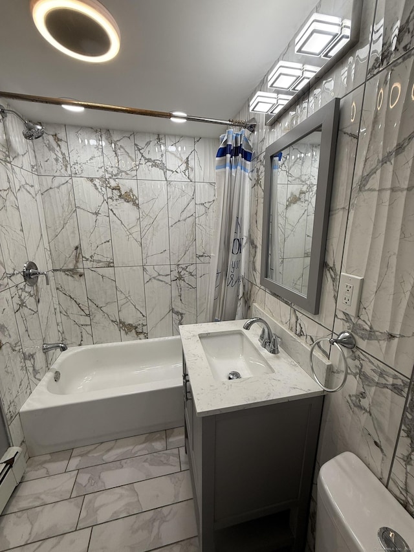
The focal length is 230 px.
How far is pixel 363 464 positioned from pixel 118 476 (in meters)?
1.45

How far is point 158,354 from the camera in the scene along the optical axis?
2.41m

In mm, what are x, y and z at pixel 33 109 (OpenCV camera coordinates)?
(-1262, -1217, 1646)

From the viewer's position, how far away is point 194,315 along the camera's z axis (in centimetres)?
251

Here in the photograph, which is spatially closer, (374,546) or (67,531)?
(374,546)

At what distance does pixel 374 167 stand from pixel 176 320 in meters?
2.14

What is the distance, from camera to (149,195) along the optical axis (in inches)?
85.2

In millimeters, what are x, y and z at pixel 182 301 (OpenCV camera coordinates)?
(-262, 280, 2441)

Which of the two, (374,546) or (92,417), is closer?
(374,546)

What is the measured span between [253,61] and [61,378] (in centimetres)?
267

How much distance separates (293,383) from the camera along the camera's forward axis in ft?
3.10

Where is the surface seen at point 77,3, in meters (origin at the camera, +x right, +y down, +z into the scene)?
(-0.46, -0.97, 0.80)

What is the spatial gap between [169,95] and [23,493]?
2.66 meters

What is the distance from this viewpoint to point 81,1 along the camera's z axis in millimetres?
803

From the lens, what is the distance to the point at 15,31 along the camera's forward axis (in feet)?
3.29

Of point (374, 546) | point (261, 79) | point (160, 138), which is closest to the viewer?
point (374, 546)

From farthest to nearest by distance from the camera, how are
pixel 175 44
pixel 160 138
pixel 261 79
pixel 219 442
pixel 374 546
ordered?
pixel 160 138 → pixel 261 79 → pixel 175 44 → pixel 219 442 → pixel 374 546

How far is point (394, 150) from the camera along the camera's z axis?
623 mm

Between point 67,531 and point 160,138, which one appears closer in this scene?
point 67,531

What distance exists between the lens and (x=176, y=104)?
1634 millimetres

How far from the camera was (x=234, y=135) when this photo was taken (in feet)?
4.96

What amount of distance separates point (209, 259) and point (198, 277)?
8.6 inches

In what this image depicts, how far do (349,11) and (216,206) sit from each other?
1.05 metres
